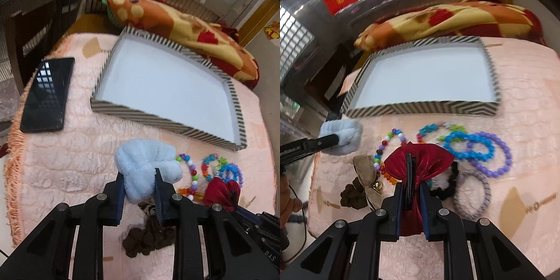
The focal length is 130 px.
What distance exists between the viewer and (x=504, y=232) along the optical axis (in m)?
0.11

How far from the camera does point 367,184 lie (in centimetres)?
17.8

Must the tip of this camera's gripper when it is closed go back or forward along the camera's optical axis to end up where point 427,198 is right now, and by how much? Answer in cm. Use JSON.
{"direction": "back", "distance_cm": 3.7}

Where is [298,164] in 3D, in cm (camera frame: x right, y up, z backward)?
(-205.1, -36.1, -150.7)

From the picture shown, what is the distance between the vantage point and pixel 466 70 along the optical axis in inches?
9.63

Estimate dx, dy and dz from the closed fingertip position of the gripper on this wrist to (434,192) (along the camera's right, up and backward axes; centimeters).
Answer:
(2.9, -1.6, -3.1)

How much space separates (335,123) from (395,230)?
191 mm

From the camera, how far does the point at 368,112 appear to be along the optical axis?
25.6 cm

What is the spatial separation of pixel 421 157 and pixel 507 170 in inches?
4.78

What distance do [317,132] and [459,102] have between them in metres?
2.26

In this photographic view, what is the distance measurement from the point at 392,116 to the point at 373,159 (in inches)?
3.50

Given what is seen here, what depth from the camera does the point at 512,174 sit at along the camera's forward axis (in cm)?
14.5

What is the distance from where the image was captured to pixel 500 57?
241 mm

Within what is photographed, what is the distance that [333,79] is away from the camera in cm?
45.7

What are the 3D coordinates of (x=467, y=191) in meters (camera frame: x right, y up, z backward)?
(0.063, -0.065, -0.157)

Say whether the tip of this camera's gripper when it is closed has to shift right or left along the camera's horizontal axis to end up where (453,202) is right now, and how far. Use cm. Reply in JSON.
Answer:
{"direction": "right", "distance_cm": 5.4}

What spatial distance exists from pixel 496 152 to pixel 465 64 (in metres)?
0.20

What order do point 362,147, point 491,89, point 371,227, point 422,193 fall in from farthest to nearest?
1. point 362,147
2. point 491,89
3. point 422,193
4. point 371,227

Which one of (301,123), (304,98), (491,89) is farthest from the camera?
(301,123)

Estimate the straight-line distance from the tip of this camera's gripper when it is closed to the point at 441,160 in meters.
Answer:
0.04

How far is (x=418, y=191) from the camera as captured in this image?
107mm

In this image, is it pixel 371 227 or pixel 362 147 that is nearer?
pixel 371 227

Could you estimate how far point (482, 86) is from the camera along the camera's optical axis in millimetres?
215

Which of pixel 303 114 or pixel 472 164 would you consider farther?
pixel 303 114

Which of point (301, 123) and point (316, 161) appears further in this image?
point (301, 123)

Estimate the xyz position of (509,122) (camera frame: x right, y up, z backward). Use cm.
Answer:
(14.2, 3.1, -17.6)
